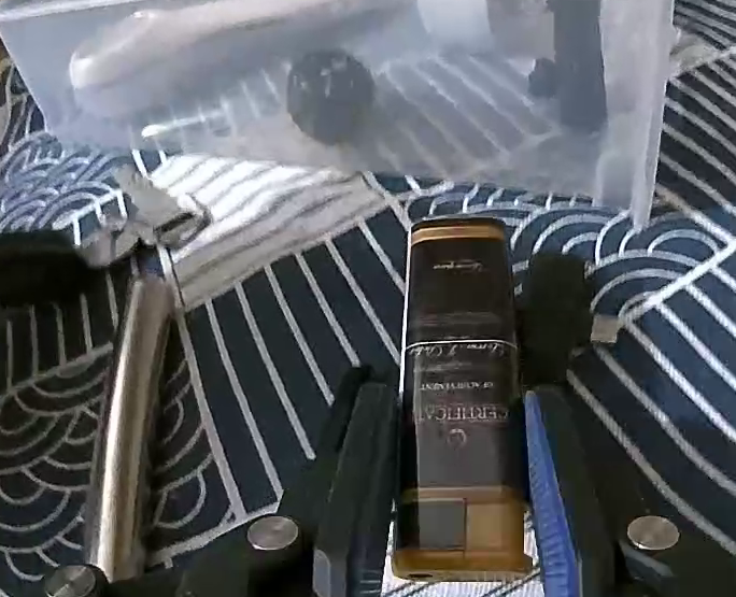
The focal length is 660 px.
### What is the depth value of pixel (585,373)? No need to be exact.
It's roughly 15 centimetres from the lens.

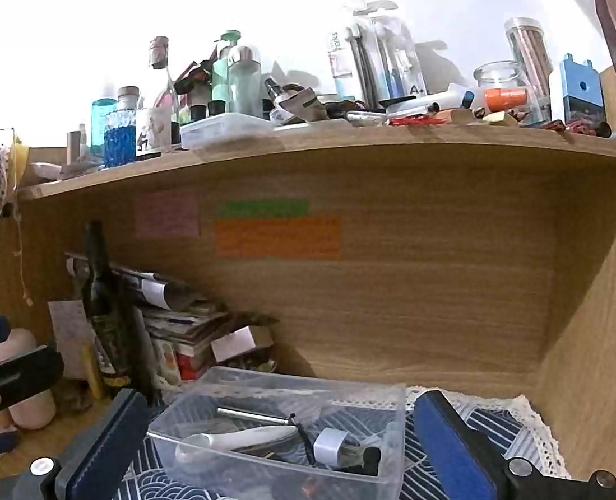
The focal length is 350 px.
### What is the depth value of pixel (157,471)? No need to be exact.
It's roughly 31 centimetres from the lens.

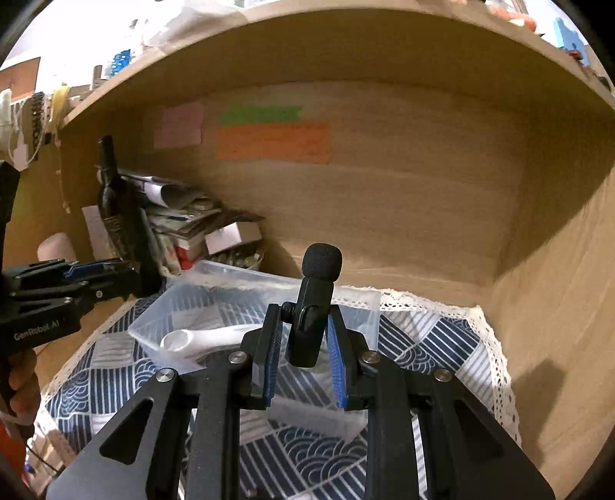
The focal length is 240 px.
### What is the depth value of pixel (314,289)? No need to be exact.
It's roughly 11 centimetres from the lens.

